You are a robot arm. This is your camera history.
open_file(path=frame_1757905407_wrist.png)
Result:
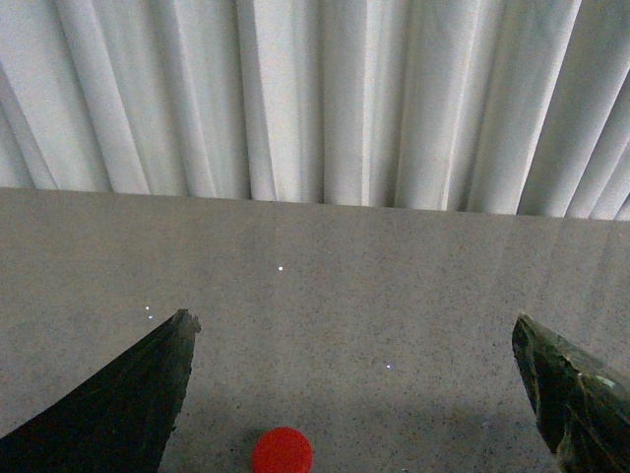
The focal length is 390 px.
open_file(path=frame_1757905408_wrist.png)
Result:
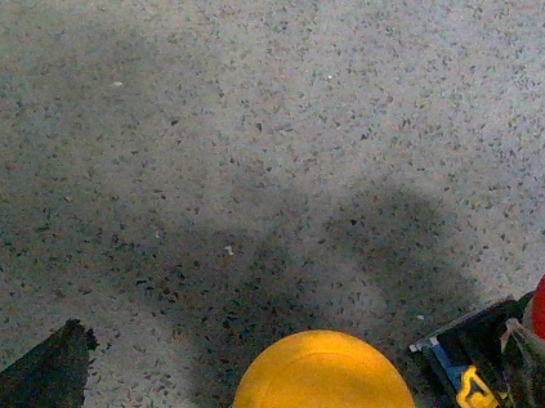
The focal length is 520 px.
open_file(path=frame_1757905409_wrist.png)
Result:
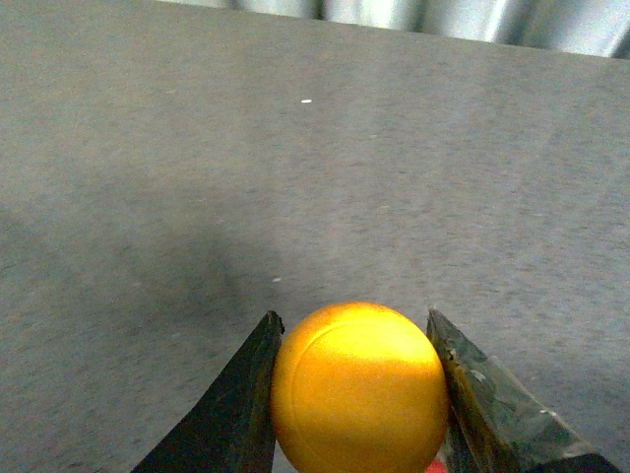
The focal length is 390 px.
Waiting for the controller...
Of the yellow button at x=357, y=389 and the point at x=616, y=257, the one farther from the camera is the point at x=616, y=257.
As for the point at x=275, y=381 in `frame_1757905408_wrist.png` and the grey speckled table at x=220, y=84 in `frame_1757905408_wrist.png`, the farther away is the grey speckled table at x=220, y=84 in `frame_1757905408_wrist.png`.
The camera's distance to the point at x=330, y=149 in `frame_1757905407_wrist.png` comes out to 655 mm.
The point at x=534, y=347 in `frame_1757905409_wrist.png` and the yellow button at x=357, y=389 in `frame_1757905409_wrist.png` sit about 242 mm from each other.
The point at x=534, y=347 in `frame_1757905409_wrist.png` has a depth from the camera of 268 mm.
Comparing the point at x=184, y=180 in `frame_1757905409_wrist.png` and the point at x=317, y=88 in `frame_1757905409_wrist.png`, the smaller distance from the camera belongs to the point at x=184, y=180 in `frame_1757905409_wrist.png`.
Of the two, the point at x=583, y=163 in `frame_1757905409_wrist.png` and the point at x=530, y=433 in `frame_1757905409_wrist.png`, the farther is the point at x=583, y=163 in `frame_1757905409_wrist.png`.
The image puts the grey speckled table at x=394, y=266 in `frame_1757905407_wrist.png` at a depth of 549 mm.
